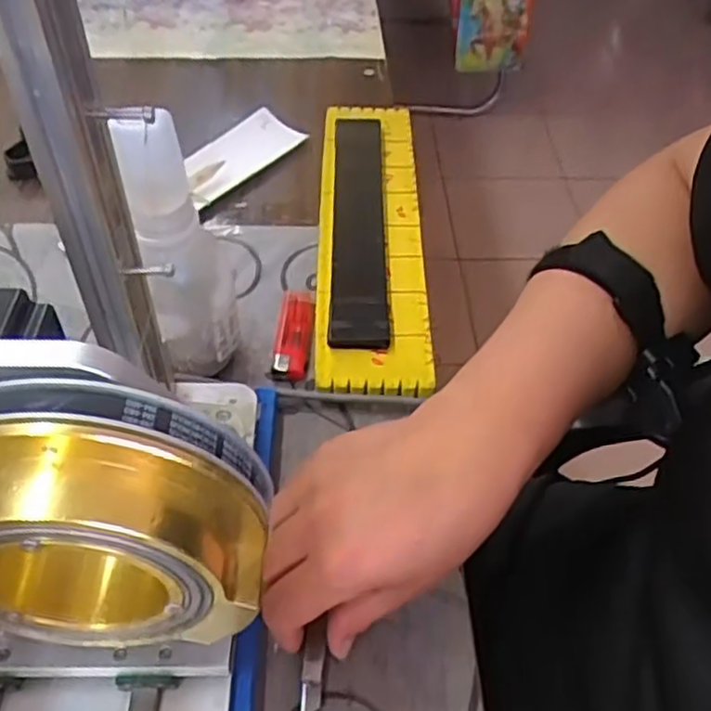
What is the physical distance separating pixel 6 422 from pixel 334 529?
0.150m

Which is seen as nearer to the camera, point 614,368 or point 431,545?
point 431,545

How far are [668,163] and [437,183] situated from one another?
3.823ft

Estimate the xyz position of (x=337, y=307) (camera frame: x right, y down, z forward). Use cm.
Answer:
(-1.2, -3.3, 49.1)

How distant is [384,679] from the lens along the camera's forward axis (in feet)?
1.177

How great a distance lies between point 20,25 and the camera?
0.804 feet

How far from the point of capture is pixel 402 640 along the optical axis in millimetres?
372

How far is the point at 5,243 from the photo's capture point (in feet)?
1.848

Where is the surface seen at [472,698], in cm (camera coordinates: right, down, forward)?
(5.8, 17.0, 35.7)

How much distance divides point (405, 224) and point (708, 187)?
0.262m

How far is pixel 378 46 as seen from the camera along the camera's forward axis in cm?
76.0

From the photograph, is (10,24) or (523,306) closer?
(10,24)

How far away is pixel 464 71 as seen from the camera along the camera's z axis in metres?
1.667

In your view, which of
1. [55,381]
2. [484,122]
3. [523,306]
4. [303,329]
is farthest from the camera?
[484,122]

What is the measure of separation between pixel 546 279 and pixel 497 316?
1105 millimetres

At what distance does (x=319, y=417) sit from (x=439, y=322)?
99.4 cm

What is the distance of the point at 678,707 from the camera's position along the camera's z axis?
0.827 ft

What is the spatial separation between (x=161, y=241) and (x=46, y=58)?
0.498 ft

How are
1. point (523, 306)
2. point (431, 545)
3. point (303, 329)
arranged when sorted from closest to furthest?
point (431, 545)
point (523, 306)
point (303, 329)

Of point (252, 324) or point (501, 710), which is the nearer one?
point (501, 710)

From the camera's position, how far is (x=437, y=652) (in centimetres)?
37.0

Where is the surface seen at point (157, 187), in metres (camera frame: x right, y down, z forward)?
(-0.104, -0.088, 0.377)

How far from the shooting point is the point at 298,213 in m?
0.588
